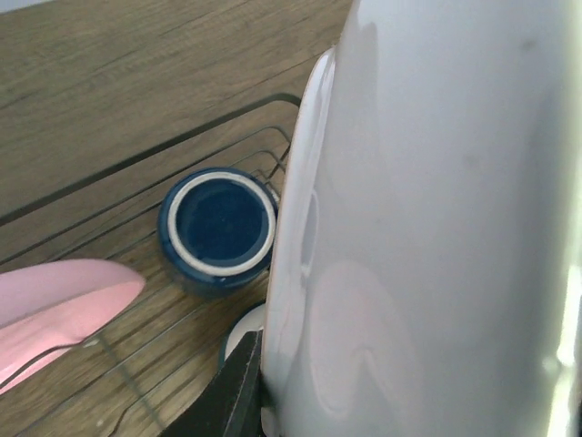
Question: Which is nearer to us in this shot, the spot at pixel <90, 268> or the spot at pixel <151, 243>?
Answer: The spot at pixel <90, 268>

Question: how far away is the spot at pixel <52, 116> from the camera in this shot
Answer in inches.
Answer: 12.6 inches

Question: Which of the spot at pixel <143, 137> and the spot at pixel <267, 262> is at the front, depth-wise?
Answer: The spot at pixel <267, 262>

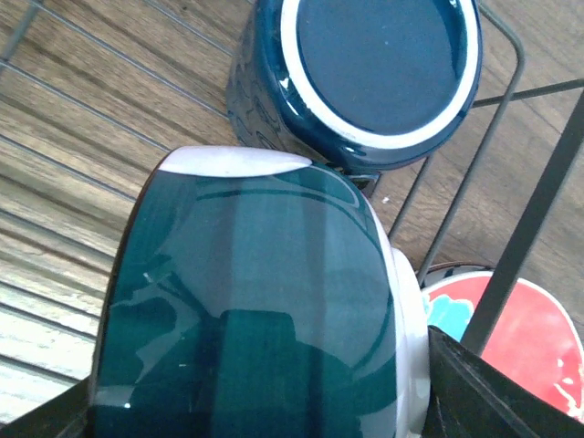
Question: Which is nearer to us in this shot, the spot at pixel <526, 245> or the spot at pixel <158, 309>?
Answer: The spot at pixel <158, 309>

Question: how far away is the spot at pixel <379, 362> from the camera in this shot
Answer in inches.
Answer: 2.6 inches

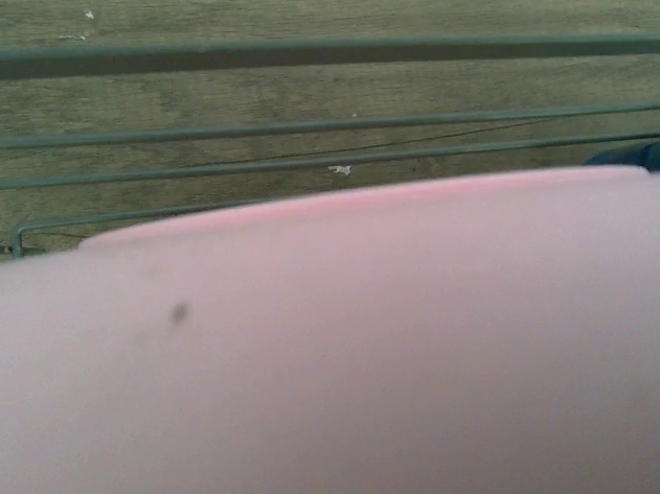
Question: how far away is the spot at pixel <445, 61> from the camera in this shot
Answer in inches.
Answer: 8.8 inches

